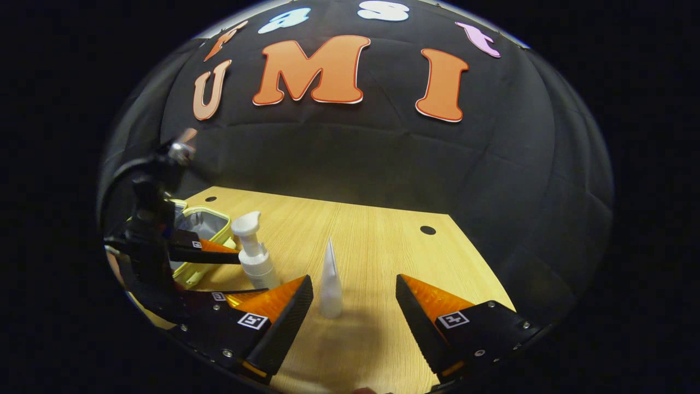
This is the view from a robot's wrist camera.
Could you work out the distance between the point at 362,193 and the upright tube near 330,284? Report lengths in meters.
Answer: 0.422 meters
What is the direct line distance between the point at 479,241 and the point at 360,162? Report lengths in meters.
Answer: 0.665 meters
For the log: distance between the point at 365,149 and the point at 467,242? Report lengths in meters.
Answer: 0.440 meters
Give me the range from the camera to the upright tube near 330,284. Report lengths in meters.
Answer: 0.183 meters
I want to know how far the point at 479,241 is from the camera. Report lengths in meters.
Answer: 0.626 meters
